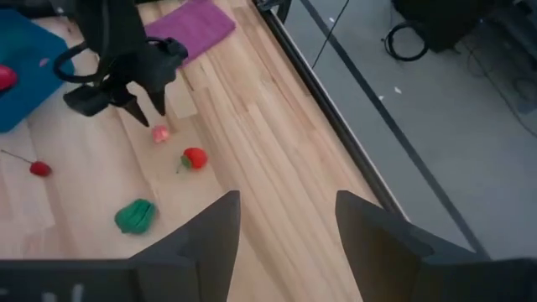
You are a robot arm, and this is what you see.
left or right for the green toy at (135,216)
left
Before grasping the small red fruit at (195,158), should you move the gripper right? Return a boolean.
false
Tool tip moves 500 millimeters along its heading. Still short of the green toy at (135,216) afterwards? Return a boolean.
false
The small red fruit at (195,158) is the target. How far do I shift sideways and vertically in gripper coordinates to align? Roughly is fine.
left 0.13 meters, down 0.12 meters
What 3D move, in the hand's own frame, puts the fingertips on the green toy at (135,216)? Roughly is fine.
left 0.21 meters, down 0.18 meters, forward 0.25 meters
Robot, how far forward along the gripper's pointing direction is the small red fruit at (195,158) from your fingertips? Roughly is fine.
around 0.34 meters
